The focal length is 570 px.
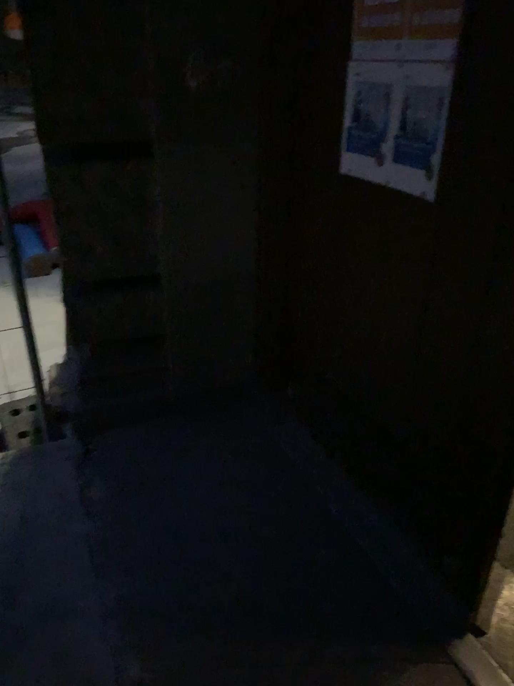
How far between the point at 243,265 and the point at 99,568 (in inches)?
48.4

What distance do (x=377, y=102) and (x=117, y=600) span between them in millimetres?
1602

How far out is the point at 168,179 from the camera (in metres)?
2.08

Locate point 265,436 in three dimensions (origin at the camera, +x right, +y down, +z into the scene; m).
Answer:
(0.04, 0.42, 2.39)

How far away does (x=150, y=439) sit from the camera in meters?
2.37

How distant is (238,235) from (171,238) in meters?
0.26

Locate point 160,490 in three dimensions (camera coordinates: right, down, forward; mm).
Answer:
(-351, 570, 2094)

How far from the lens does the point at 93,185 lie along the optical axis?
2.07 m

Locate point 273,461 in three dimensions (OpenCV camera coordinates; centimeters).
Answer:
(7, 49, 224)

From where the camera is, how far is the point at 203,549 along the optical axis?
1.84m

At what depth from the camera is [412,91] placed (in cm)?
141

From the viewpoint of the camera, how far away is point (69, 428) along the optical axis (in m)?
2.42

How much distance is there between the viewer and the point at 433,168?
4.51 feet

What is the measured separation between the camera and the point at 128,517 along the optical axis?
1.97m

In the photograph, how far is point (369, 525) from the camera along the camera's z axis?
191 cm

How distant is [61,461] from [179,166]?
1.23 metres

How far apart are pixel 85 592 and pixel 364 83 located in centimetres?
169

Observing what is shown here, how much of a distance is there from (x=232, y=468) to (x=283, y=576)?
1.78ft
